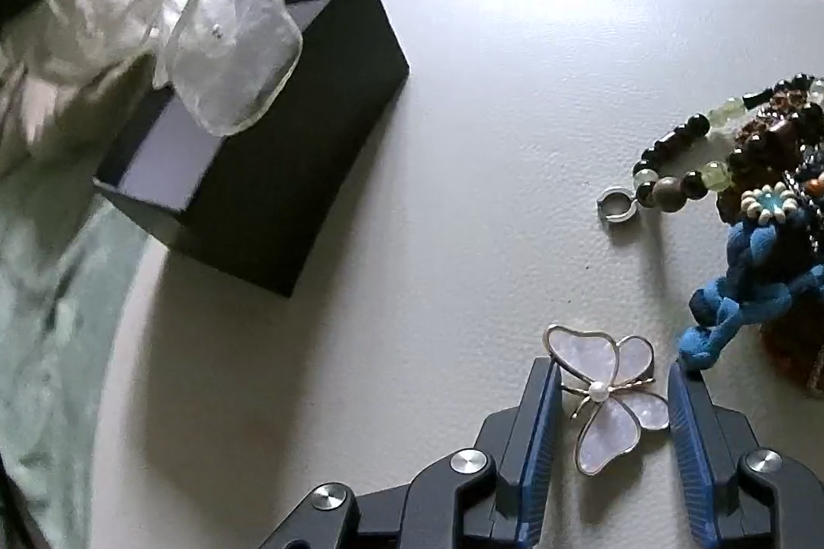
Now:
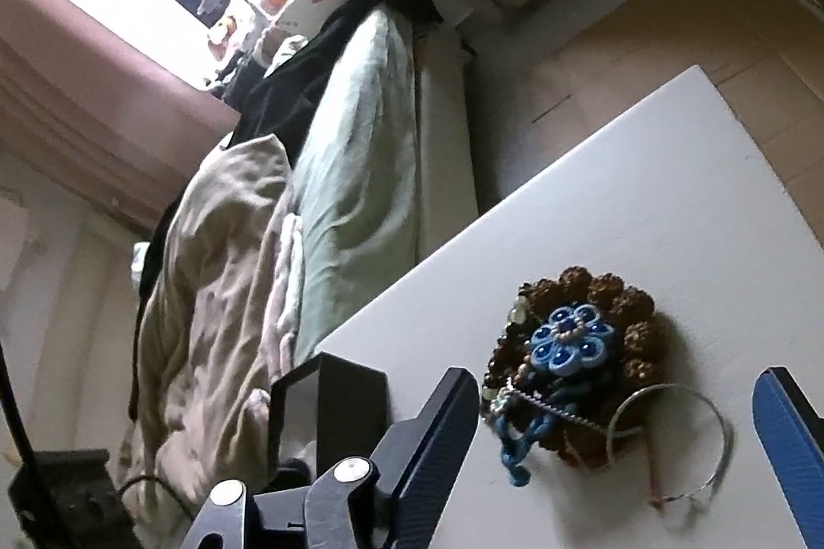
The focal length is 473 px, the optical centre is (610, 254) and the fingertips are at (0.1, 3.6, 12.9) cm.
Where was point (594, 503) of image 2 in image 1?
[790, 443]
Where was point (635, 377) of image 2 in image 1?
out of view
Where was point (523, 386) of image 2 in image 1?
[819, 202]
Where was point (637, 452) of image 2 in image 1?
out of view
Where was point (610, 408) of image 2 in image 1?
out of view
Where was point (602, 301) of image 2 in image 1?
out of view
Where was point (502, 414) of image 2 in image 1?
[772, 225]
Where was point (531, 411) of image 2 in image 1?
[820, 256]
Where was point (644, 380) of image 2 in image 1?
out of view
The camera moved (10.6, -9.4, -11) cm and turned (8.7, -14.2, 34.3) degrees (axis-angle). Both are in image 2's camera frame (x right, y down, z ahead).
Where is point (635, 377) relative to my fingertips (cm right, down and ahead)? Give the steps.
Match in image 1: out of view, so can't triangulate
Estimated depth ≈ 19.7 cm
Right of the camera = (x − centre x) × depth ÷ focal length = (635 − 610) × 19.7 ÷ 473 = 1.0 cm
Down from the camera = (y − centre y) × depth ÷ focal length = (377 − 254) × 19.7 ÷ 473 = 5.1 cm
From the fingertips = (right, down, depth) − fingertips = (1.0, 5.1, 19.7) − (0.1, 3.6, 12.9) = (0.9, 1.5, 6.8) cm
Between the fingers? no
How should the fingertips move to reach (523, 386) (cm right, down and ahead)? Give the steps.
Match in image 1: (819, 202)
Lens distortion: small
Without the rotation = (819, 202) rotated by (-8.7, 14.2, -34.3) degrees = (908, 110)
Shift in x = 908 − 523 = 385 px
Pixels from centre = 908 − 610 = 298 px
Depth = (focal length × move right − pixels from centre × move ahead) ÷ shift = (473 × 10.6 − 298 × (-11)) ÷ 385 = (5013.8 − (-3278)) ÷ 385 = 8291.8 ÷ 385 = 21.5 cm
Right of the camera ≈ -4.1 cm
Down from the camera ≈ 6.2 cm
From the fingertips = (right, down, depth) − fingertips = (-4.1, 6.2, 21.5) − (0.1, 3.6, 12.9) = (-4.2, 2.6, 8.6) cm
Between the fingers? no
